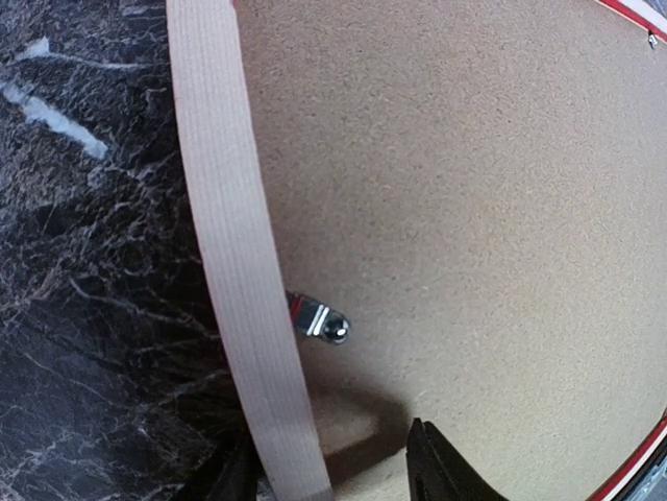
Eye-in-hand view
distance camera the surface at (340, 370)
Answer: Around 0.093 meters
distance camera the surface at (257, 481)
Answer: Around 0.092 meters
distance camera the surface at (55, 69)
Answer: Around 0.069 meters
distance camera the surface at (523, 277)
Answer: Around 0.106 meters
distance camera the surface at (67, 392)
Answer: Around 0.078 meters
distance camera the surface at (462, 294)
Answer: Around 0.100 meters
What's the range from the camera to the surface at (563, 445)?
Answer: Around 0.128 meters
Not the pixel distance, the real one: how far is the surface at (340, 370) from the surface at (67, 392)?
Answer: Around 0.079 meters
